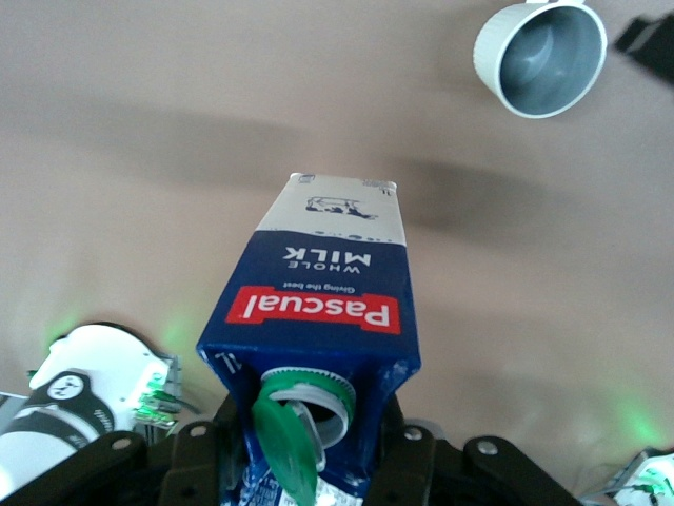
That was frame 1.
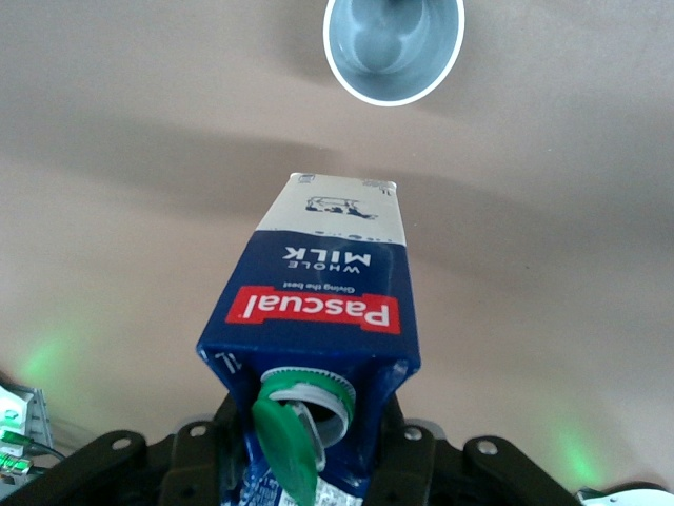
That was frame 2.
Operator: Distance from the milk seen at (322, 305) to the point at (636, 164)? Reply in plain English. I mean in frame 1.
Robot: Around 47.7 cm, point to point.
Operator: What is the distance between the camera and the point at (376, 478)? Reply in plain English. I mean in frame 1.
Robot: Depth: 9.0 cm.
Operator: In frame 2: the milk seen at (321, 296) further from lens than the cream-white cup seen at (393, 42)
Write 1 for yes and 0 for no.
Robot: 0
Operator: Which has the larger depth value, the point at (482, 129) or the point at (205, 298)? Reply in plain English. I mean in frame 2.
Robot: Farther: the point at (205, 298)
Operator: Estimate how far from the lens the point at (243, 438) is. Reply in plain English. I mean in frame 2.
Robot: Estimated at 13.4 cm.
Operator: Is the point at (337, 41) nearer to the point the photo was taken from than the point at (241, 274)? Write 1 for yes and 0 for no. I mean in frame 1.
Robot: 0
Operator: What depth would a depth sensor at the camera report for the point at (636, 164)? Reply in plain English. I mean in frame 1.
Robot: I'd estimate 45.2 cm.
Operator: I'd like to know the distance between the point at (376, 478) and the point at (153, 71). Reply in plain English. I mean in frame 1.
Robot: Just about 46.8 cm.
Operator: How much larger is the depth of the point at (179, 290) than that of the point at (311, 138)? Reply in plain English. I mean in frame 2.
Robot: Estimated 9.5 cm.
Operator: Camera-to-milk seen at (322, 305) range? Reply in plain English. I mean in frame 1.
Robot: Somewhere near 13.6 cm.
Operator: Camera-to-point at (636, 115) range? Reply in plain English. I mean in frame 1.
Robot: The point at (636, 115) sits about 42.4 cm away.
